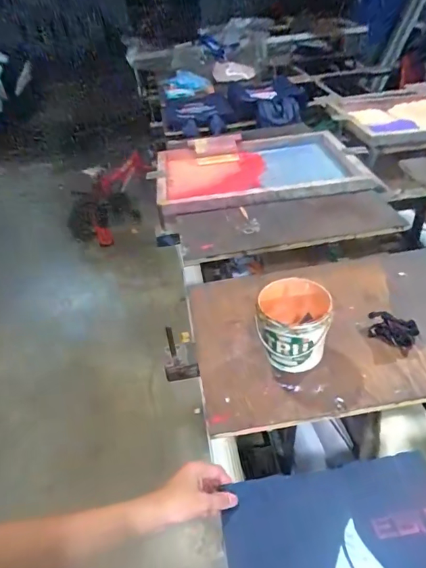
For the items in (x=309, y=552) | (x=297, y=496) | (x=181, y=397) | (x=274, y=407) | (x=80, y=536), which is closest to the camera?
(x=80, y=536)

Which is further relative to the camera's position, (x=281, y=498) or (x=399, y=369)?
(x=399, y=369)

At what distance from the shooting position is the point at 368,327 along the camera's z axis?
841mm

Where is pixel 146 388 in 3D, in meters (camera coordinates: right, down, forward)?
(-0.356, 0.559, 2.257)

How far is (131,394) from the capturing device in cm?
227.6

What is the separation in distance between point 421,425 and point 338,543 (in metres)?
0.846

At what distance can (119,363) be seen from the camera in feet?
7.695

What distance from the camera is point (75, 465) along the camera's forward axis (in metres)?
2.226

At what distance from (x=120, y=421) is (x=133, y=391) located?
17.6 cm

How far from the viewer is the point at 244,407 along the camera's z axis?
730mm

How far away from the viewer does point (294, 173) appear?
157.0cm

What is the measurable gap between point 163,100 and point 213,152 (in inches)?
46.73

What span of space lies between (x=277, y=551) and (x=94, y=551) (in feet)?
0.754

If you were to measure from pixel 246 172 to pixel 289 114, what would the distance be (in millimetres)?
934

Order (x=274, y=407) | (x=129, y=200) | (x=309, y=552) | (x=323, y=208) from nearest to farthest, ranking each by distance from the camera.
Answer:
(x=309, y=552), (x=274, y=407), (x=323, y=208), (x=129, y=200)

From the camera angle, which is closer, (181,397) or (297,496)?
(297,496)

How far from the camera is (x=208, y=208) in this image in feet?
4.293

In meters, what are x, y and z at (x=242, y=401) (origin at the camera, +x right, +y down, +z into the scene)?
(0.053, 0.206, 0.743)

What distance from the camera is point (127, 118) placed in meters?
2.650

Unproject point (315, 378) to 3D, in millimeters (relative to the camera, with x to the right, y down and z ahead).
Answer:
(182, 168, 753)

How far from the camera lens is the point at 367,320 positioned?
0.849m

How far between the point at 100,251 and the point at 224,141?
4.750 feet

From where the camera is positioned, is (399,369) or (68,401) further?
(68,401)
